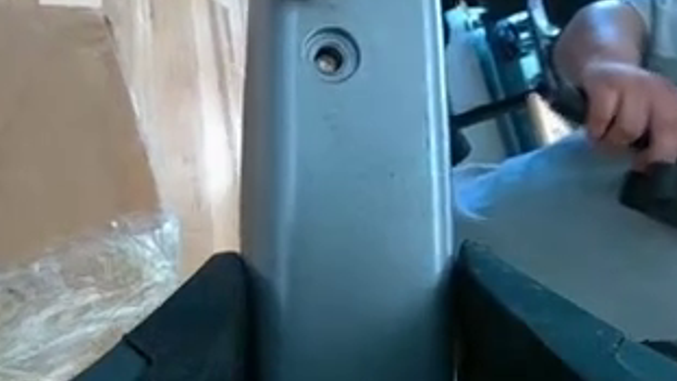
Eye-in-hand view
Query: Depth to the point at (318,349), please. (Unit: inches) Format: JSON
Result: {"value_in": 3.8}
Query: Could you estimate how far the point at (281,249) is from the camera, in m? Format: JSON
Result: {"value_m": 0.099}
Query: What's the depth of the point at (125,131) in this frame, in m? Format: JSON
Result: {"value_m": 0.266}
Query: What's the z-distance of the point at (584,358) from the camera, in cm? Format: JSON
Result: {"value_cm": 7.3}
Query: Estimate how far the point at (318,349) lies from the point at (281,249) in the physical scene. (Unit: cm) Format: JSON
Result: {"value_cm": 1.5}
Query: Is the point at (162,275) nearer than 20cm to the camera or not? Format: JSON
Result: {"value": false}
